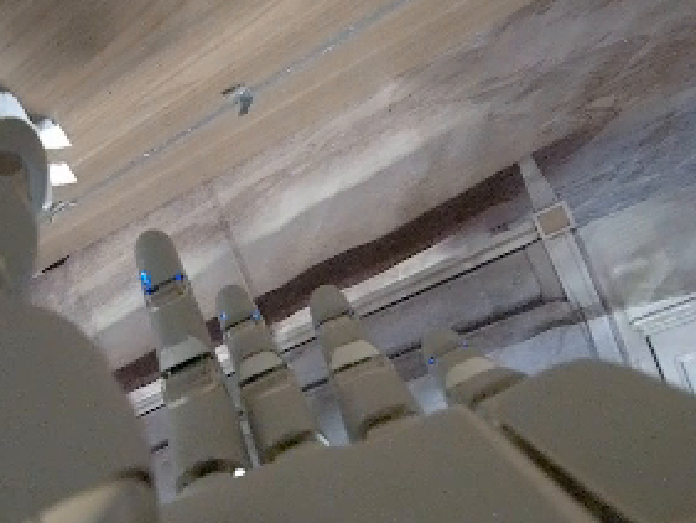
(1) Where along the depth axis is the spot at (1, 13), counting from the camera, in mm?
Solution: 140 mm
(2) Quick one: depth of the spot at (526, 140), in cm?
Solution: 58.4 cm
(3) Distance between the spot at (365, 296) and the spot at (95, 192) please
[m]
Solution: 0.318 m
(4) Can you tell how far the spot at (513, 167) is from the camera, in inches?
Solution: 23.1 in
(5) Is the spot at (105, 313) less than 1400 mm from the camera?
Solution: yes
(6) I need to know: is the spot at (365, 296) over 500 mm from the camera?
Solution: yes
